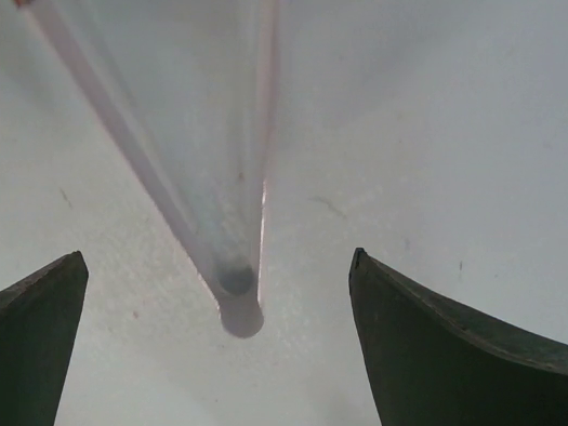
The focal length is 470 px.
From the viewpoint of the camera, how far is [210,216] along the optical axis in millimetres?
188

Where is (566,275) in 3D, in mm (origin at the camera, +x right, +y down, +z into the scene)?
(132, 30, 239)

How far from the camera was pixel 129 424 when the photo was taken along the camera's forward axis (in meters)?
0.253

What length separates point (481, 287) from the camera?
235 millimetres

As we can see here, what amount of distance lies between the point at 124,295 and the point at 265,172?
8.6 centimetres

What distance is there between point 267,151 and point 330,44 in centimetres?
4.4

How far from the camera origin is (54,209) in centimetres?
17.5

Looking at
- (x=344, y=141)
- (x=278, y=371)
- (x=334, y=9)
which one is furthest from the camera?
(x=278, y=371)

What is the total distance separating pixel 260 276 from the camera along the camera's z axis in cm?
21.0

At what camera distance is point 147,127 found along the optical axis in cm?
16.4

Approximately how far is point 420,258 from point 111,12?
162 millimetres

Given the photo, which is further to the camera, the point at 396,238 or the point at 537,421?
the point at 396,238

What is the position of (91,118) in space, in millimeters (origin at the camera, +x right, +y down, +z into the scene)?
(-69, -34, 158)

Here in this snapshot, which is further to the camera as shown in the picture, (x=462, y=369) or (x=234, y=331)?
(x=234, y=331)

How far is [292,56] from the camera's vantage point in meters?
0.160

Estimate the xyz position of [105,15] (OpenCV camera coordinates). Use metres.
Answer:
(-0.057, -0.063, 0.142)

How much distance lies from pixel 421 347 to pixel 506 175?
0.408ft

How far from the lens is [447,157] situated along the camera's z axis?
0.192 metres

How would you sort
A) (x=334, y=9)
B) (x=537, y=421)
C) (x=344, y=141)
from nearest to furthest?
(x=537, y=421) → (x=334, y=9) → (x=344, y=141)

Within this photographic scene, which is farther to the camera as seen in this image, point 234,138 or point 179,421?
point 179,421

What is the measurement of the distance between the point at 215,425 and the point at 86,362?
87 mm

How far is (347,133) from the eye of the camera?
7.04 inches

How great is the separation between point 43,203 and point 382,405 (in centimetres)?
13.9
